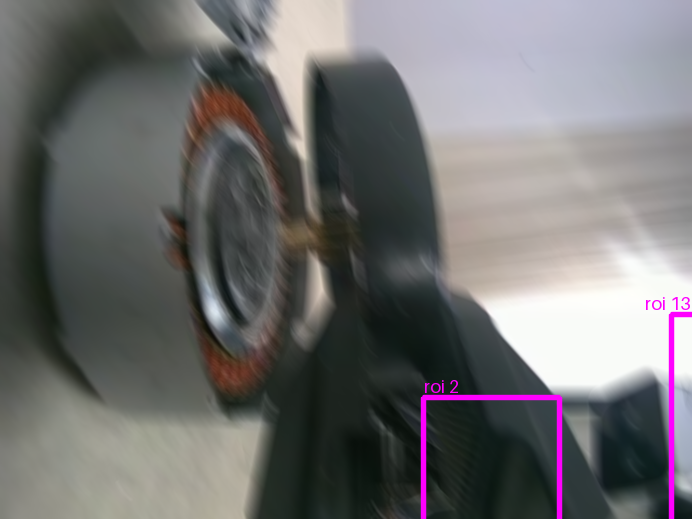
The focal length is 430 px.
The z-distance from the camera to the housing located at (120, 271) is 6.6 cm.
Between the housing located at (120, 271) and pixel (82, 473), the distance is 3.8 cm.
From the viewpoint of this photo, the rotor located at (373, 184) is 7.3 cm away.
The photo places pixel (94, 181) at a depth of 6.6 cm.
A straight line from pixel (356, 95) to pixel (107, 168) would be 4.5 cm long.
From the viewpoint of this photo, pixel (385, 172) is 7.4 cm away.
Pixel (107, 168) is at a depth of 6.7 cm.
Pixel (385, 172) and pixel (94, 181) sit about 4.7 cm from each other.
